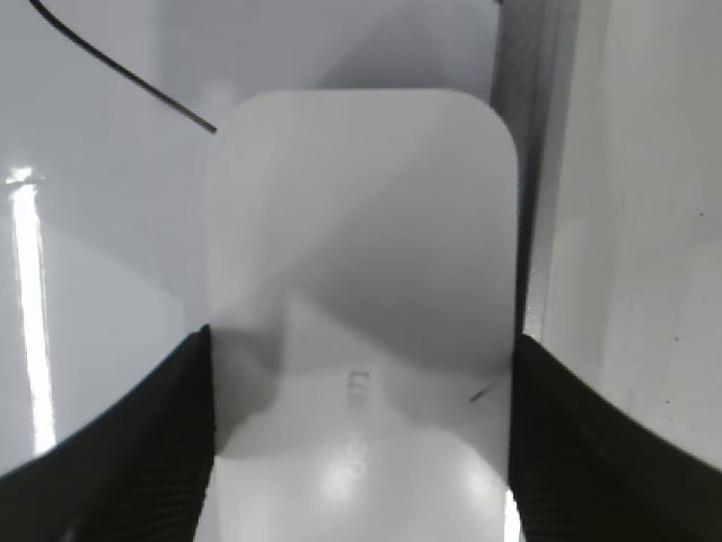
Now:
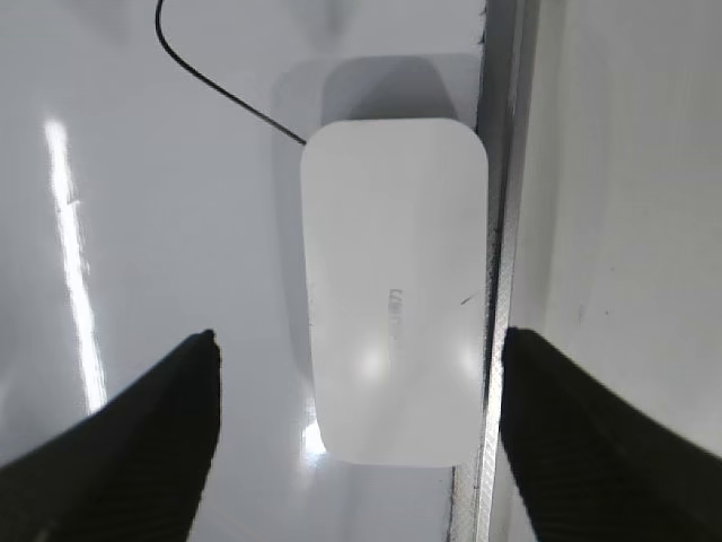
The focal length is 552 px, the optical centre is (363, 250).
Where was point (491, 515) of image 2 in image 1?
out of view
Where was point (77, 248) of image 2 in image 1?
out of view
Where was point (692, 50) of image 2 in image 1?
out of view
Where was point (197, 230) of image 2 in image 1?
[68, 270]
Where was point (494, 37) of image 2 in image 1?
out of view
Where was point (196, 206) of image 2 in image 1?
[67, 232]
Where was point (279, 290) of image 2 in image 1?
hidden
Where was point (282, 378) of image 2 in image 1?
hidden
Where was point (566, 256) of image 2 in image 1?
[613, 319]
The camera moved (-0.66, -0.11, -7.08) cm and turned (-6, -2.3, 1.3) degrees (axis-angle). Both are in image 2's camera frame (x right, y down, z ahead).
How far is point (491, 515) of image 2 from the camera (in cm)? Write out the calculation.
Match in image 1: out of view, so can't triangulate
Depth ≈ 26.3 cm
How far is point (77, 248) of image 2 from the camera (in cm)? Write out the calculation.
Match in image 1: out of view, so can't triangulate
Depth ≈ 23.1 cm
